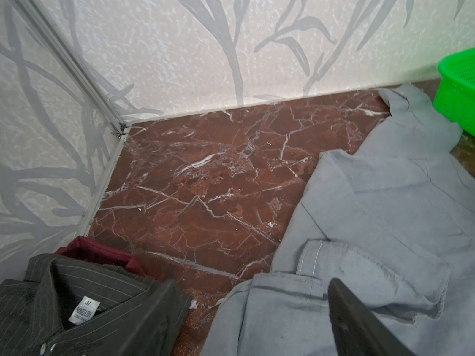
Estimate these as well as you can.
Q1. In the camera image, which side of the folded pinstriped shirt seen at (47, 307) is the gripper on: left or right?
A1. Right.

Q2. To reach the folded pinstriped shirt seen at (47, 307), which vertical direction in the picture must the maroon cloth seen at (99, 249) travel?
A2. Down.

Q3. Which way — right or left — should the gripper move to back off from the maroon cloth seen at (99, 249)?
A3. Right.

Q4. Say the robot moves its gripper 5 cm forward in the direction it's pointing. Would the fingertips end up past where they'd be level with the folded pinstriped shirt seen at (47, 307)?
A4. No.

